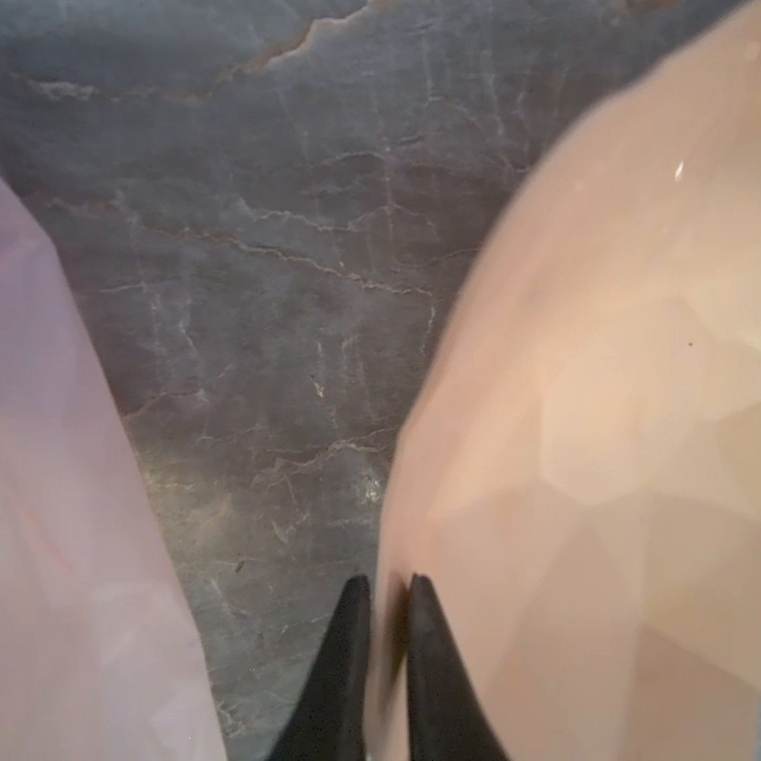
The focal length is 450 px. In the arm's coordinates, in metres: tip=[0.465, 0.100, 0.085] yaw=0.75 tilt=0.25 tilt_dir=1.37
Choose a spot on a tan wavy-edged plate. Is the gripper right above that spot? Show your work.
Tan wavy-edged plate: at (705, 379)
Going straight down, the gripper lands at: (382, 607)
Error right in the picture ≈ 0.126 m
Error up in the picture ≈ 0.021 m
Picture right, in the arm's axes = (cos(yaw), sin(yaw)) = (cos(0.75), sin(0.75)) = (0.732, 0.682)
Picture up, in the arm's axes = (-sin(yaw), cos(yaw)) = (-0.682, 0.732)
Move = error right × picture right + error up × picture up = 0.126 × (0.732, 0.682) + 0.021 × (-0.682, 0.732) = (0.078, 0.101) m
New position = tip + move = (0.465, 0.100) + (0.078, 0.101) = (0.543, 0.201) m
Length of the move = √(0.078² + 0.101²) = 0.128 m
Lined up (within 0.02 m)? 0.128 ≥ 0.02, so no
